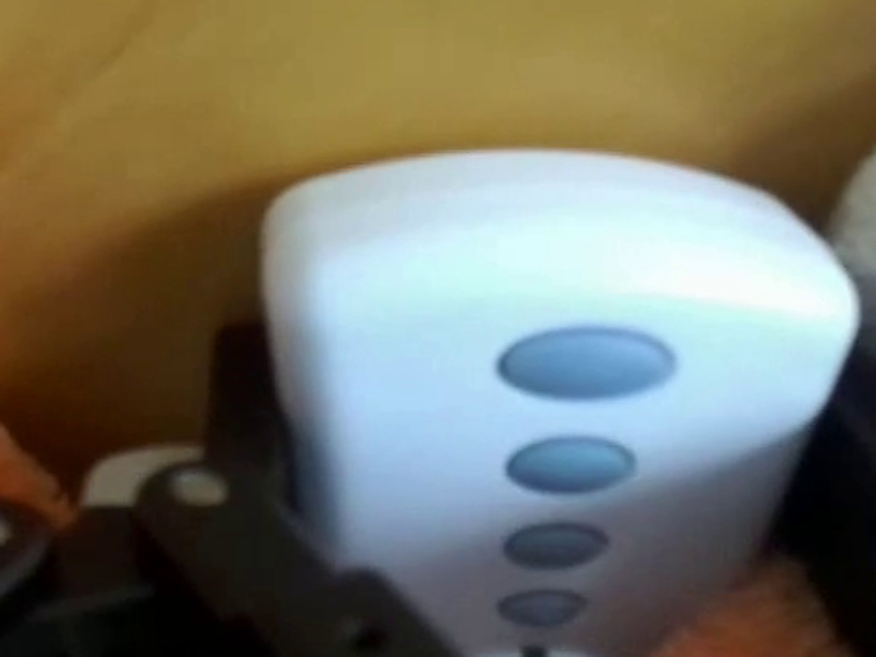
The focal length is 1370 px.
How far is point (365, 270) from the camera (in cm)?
13.3
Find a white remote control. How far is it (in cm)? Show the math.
Location: (566, 321)
Endpoints: (292, 426), (809, 426)
Apparent size = 809 - 292 = 517 px
Physical size ≈ 5.3 cm
Depth = focal length * physical size / apparent size = 1370 * 5.3 / 517 = 14.0 cm
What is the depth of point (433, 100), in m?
0.15
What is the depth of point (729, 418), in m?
0.14
